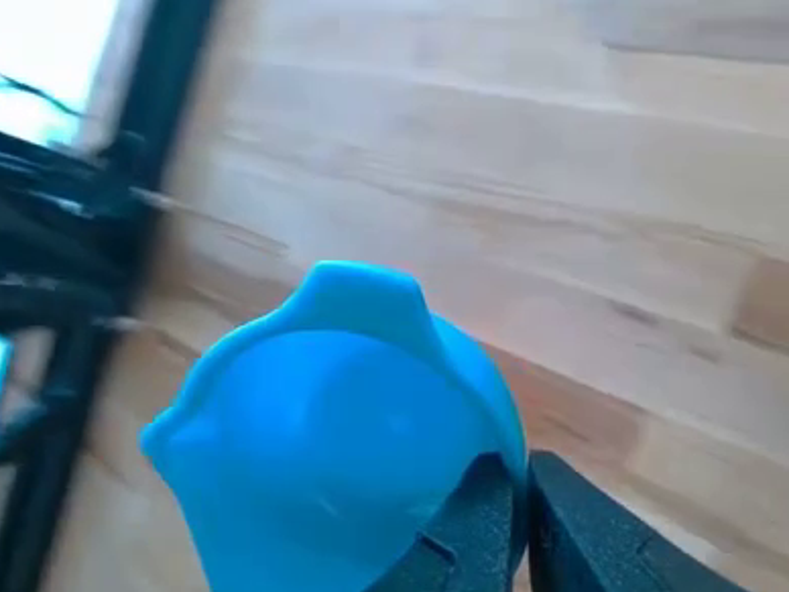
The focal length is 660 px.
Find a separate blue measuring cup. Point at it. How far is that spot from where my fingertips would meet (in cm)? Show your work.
Where the fingertips would meet: pixel (522, 480), depth ≈ 10.9 cm
Separate blue measuring cup: pixel (320, 434), depth ≈ 11.7 cm
Forward = object depth - fingertip depth = 11.7 - 10.9 = 0.8 cm
Right of the fingertips ≈ -3.5 cm
Down from the fingertips ≈ -0.7 cm
Straight-line distance = √(forward² + right² + down²) = √(0.8² + (-3.5)² + (-0.7)²) = 3.7 cm
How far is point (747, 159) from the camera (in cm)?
29.8
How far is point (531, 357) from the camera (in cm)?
34.7
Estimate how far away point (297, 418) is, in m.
0.116
